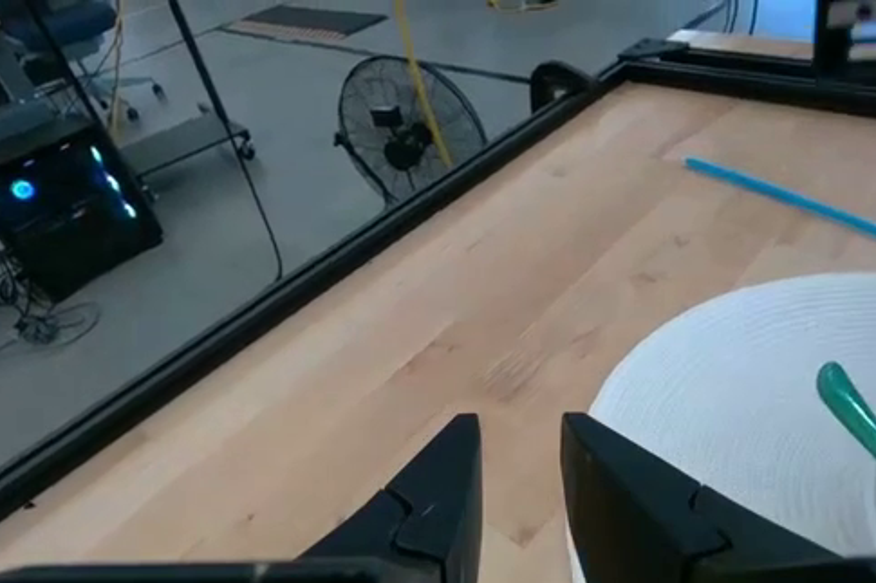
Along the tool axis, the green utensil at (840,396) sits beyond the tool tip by 91 mm.
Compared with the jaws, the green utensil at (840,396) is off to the right.
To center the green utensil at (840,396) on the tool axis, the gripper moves 125 mm to the right and 37 mm down.
